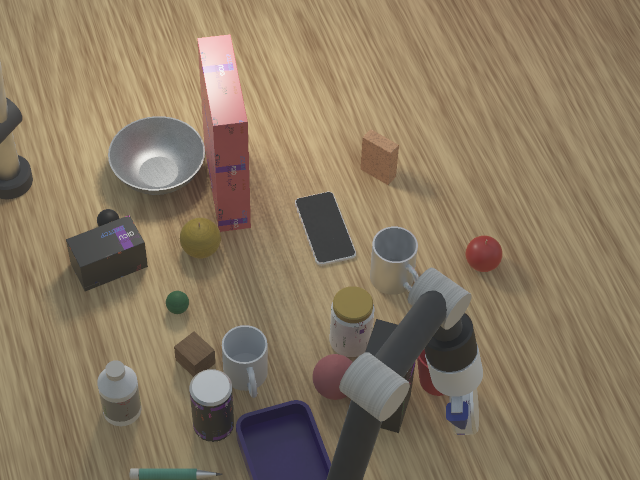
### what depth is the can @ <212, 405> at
Roughly 2.21 meters from the viewpoint.

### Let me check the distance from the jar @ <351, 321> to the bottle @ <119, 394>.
roughly 0.39 meters

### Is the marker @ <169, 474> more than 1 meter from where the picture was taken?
yep

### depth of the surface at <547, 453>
Depth: 2.31 meters.

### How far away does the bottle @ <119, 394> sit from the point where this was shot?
Approximately 2.25 meters.

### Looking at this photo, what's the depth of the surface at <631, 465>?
Somewhere near 2.30 meters.

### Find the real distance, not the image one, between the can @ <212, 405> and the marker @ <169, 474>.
Best guess: 0.14 meters.

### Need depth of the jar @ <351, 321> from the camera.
It's 2.32 meters away.

